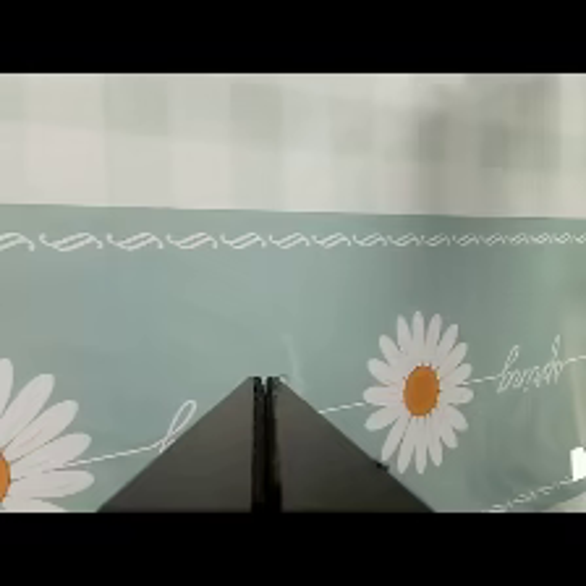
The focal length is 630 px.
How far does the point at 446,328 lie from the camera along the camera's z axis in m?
0.475

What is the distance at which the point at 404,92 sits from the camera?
17.40 inches

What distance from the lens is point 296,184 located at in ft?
1.287

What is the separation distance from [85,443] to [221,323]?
100 mm

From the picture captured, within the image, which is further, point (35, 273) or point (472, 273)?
point (472, 273)

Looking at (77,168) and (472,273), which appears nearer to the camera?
(77,168)

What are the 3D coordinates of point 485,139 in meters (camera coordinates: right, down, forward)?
(0.167, -0.128, 0.494)

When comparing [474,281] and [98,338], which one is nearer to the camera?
[98,338]

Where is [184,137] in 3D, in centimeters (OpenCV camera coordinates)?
(-4.9, -9.2, 34.8)

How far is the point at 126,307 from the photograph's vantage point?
33.3cm

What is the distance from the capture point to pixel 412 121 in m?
0.447

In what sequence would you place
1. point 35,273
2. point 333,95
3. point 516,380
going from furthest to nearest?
point 516,380 → point 333,95 → point 35,273

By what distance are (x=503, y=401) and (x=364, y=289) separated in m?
0.180

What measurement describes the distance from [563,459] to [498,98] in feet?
1.062

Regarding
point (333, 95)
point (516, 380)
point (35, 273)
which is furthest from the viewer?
point (516, 380)

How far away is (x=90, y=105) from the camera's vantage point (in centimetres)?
31.8

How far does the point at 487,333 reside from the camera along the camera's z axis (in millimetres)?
503

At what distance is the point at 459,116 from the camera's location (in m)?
0.476

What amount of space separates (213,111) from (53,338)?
15.4 cm

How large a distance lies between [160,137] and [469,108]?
261 mm

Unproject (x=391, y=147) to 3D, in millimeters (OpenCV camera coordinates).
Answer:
(82, -108, 436)

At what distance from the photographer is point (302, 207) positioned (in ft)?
1.298

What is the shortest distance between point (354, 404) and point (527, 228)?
0.231 metres
